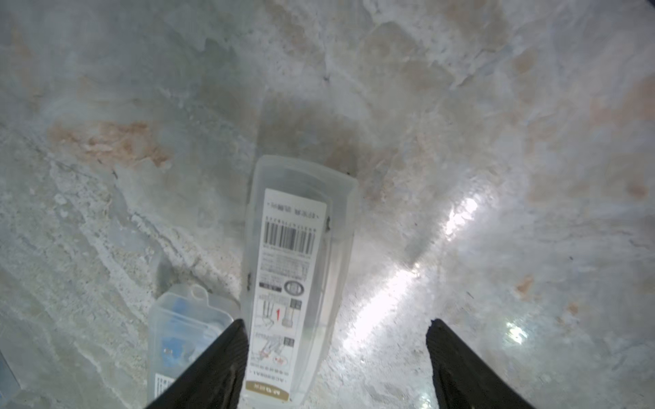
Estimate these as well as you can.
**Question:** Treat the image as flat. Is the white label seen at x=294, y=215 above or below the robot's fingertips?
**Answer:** The white label seen at x=294, y=215 appears above the robot's fingertips in the image.

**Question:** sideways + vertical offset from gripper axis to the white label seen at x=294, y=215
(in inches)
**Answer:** Go 0.6 in to the left and 1.7 in up.

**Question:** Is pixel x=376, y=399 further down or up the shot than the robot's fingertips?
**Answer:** In the shot, pixel x=376, y=399 appears further down.

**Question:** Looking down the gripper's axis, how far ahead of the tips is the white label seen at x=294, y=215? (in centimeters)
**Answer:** About 1.8 cm along the axis.

